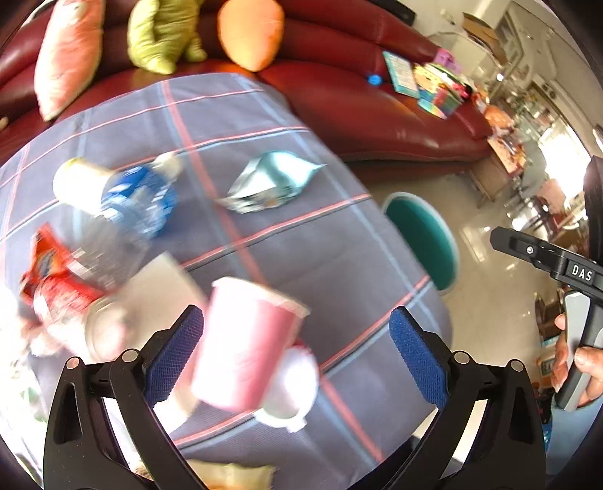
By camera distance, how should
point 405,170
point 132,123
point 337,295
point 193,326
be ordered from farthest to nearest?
point 405,170 > point 132,123 > point 337,295 > point 193,326

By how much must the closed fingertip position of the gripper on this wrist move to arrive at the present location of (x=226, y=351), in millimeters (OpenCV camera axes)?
(-43, 32, 0)

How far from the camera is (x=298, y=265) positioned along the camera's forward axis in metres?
0.24

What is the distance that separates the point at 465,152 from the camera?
1036mm

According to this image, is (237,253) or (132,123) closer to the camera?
(237,253)

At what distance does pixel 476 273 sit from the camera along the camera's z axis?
1122mm

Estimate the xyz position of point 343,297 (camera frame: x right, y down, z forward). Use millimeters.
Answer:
(52, 56, 237)

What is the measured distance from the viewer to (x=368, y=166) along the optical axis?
0.77 meters

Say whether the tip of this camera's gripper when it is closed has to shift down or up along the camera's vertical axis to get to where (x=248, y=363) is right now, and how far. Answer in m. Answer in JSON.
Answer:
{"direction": "down", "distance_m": 0.040}

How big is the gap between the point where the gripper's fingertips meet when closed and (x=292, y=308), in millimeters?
26

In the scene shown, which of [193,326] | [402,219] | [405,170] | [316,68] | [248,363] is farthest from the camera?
[405,170]

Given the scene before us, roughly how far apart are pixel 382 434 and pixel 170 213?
0.33 meters

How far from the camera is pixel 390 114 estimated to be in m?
0.69

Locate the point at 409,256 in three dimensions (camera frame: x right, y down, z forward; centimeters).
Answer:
(15.9, 1.6, 29.4)

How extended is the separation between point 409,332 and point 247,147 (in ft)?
0.99

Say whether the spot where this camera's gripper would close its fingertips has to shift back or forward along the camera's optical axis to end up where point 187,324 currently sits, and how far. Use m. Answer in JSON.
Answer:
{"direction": "back", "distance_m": 0.040}

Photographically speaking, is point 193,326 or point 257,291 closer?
point 193,326

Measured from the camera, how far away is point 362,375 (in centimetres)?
20.1

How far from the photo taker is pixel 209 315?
5.74 inches

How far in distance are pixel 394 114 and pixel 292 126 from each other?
58.7 cm

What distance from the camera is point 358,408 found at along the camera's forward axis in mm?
183

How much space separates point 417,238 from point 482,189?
1.70m

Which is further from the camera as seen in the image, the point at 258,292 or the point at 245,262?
the point at 245,262

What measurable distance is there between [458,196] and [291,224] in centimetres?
182.7

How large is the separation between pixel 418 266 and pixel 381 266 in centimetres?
6.9

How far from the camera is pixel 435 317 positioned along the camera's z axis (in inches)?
10.18

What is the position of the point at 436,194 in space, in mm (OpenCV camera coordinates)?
(967, -347, 1344)
